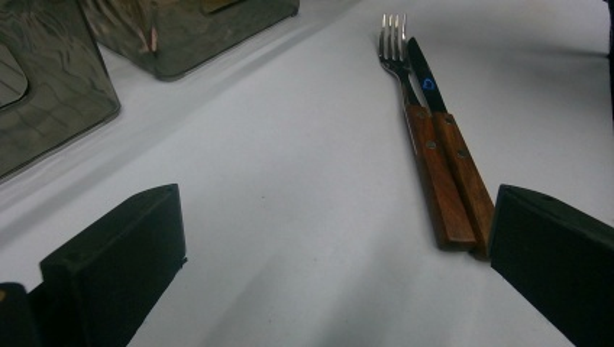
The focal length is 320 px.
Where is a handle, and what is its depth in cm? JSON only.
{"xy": [455, 236], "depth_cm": 14.1}
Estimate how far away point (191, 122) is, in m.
0.18
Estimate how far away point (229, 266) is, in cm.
13.0
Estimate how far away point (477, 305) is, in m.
0.13
